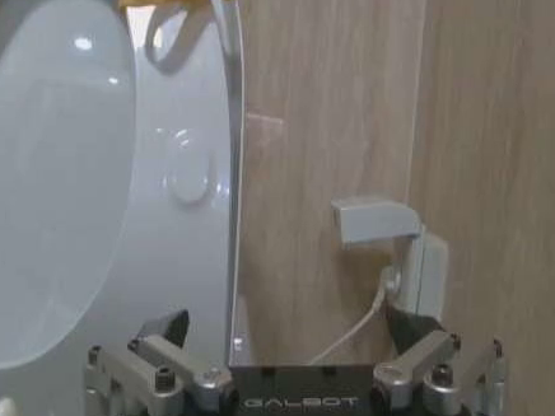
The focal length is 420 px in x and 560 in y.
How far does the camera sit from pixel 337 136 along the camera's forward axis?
0.68 metres

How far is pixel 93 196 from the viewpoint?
1.209ft

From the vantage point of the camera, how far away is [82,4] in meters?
0.39

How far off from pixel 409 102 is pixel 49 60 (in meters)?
0.53

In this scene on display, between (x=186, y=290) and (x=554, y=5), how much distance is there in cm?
40.7

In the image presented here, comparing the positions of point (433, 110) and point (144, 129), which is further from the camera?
point (433, 110)

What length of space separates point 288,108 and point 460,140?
26.1 cm

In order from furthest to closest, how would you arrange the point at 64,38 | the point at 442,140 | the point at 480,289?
the point at 442,140, the point at 480,289, the point at 64,38

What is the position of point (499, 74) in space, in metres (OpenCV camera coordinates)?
(0.260, -0.118, 0.480)

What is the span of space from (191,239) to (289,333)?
16.07 inches

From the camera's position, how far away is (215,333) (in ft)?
1.00

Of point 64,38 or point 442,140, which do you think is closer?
point 64,38

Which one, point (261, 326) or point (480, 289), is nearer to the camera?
point (480, 289)

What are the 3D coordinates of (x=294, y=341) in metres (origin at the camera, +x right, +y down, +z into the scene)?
(0.027, 0.164, 0.682)

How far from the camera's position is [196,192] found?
1.018 feet

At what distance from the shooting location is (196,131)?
1.057ft

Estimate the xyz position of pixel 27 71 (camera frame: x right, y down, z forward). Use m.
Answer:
(-0.228, -0.093, 0.369)

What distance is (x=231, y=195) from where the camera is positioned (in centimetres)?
31.5

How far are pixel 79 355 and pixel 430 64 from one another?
2.018 feet

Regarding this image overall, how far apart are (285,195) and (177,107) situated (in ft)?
1.18

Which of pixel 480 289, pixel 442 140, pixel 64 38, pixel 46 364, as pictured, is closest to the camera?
pixel 46 364

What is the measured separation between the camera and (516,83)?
45.1 centimetres

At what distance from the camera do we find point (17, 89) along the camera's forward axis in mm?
366
